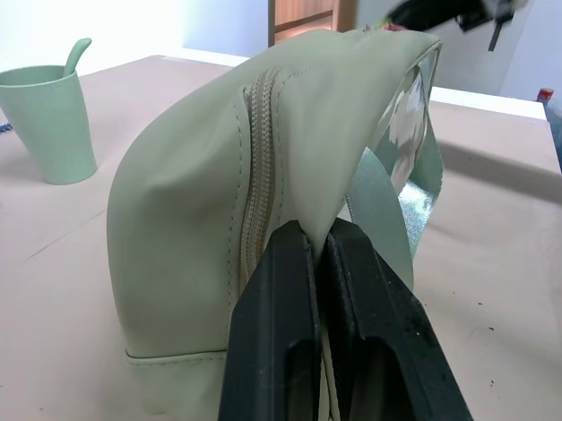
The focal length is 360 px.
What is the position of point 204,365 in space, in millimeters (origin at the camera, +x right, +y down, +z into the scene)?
(-26, 54, 122)

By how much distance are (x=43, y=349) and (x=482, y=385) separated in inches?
10.15

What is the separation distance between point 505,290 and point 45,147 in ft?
1.351

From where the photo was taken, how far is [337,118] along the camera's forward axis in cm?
9.3

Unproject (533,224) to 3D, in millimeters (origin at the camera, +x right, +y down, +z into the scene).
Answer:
(229, 13, 317)

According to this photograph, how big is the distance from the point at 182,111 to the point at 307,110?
1.78 inches

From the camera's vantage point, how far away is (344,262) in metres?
0.070

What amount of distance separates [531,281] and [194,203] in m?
0.267

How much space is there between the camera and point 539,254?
28.4 centimetres

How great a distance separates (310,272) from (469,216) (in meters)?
0.307

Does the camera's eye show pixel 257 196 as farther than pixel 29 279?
No

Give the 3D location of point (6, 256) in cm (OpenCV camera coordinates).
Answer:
(-21.7, 3.7, 27.7)

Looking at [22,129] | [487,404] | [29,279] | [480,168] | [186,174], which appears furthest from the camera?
[480,168]

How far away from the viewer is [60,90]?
319 millimetres

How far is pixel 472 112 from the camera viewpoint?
0.561 metres

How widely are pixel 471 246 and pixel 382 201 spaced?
0.725 ft

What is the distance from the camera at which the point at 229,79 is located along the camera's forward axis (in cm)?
11.8

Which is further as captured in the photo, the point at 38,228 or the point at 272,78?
the point at 38,228

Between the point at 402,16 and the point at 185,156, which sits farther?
the point at 402,16

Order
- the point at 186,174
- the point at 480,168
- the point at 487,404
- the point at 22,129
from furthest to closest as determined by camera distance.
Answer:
the point at 480,168 → the point at 22,129 → the point at 487,404 → the point at 186,174

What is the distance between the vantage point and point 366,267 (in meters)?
0.069

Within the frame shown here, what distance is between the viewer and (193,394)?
12.7cm

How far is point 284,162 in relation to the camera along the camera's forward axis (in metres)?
0.099
